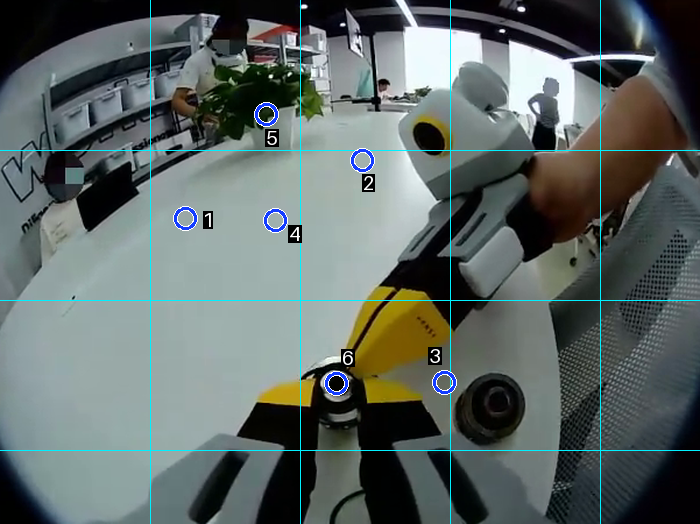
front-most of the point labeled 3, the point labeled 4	the point labeled 3
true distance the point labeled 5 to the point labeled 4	43.9cm
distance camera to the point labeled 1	34.9cm
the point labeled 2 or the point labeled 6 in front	the point labeled 6
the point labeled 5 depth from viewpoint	54.9cm
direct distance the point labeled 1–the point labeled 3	42.9cm
